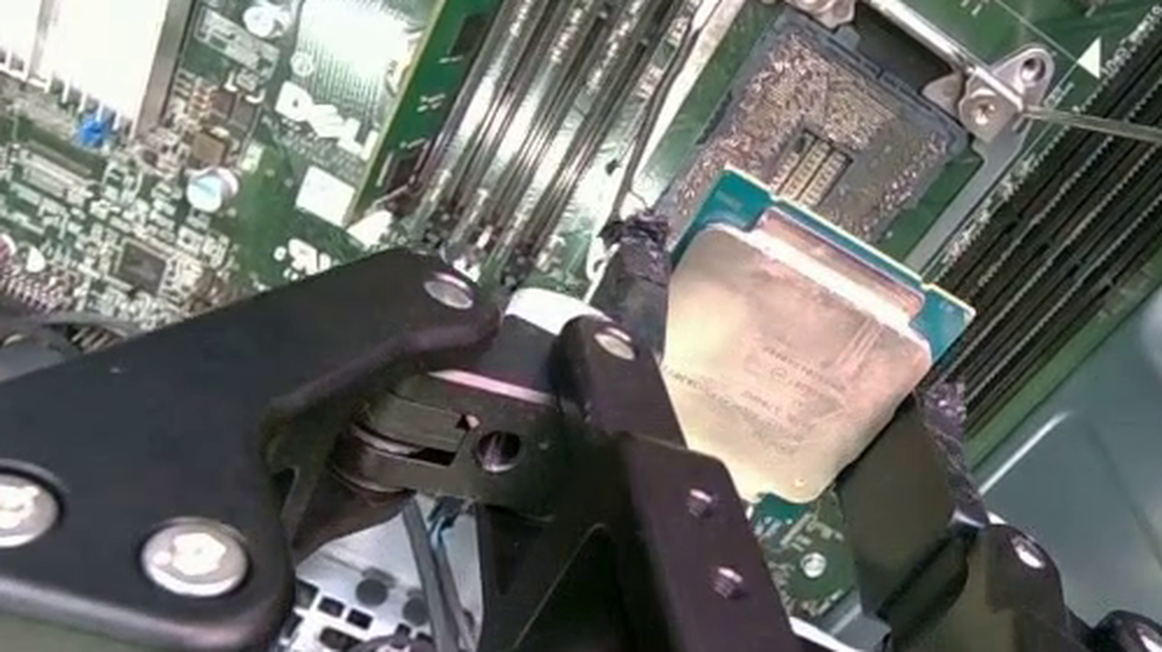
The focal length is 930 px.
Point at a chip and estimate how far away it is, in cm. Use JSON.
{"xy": [799, 348], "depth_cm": 14.3}
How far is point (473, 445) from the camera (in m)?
0.102
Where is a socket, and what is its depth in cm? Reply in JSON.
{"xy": [858, 108], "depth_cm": 20.5}
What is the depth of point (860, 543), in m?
0.146
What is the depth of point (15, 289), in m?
0.241
